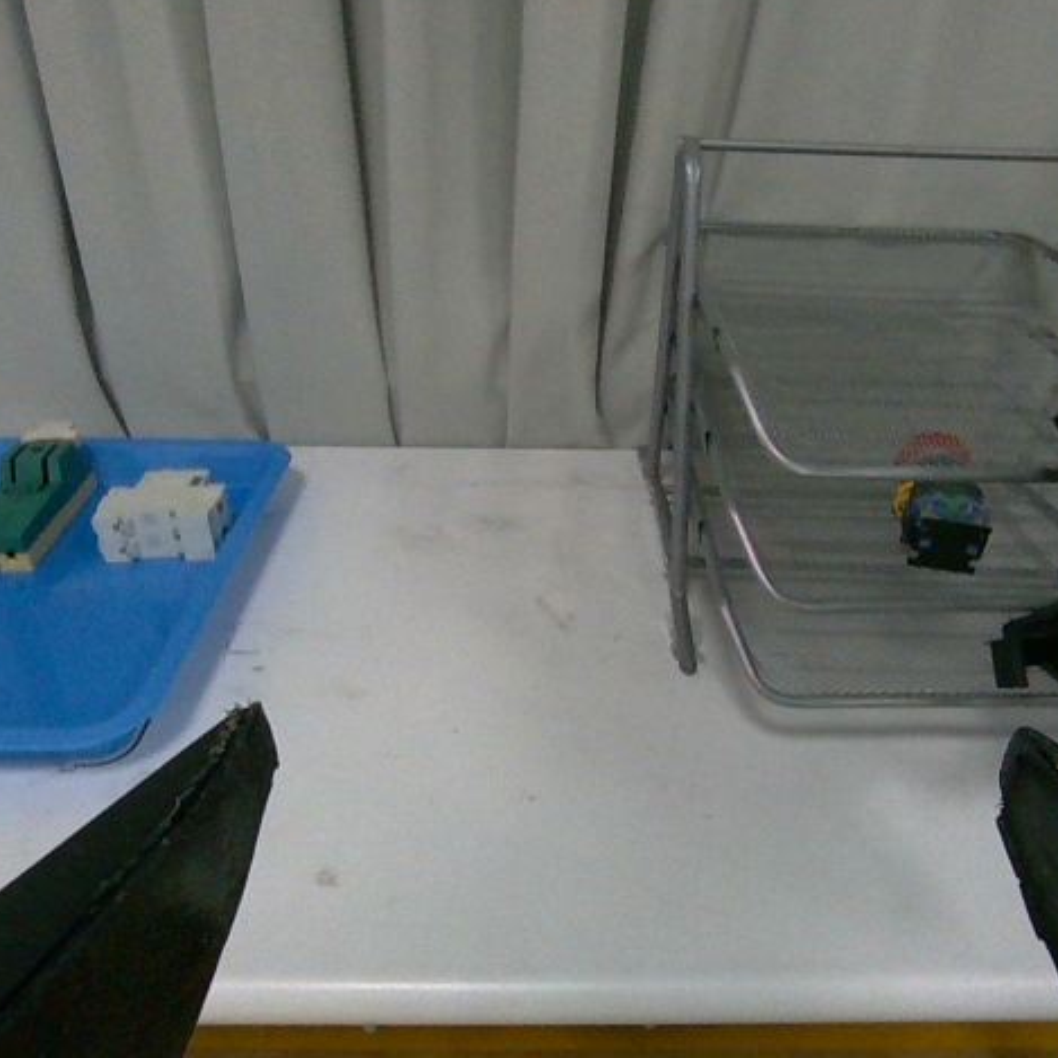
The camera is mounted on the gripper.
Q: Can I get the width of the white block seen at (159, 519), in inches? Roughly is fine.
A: Around 3 in.
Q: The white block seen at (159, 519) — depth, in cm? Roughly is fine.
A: Around 58 cm.
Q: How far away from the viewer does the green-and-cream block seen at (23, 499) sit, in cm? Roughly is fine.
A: Around 61 cm.
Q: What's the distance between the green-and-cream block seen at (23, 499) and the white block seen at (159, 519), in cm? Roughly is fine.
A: Around 11 cm.
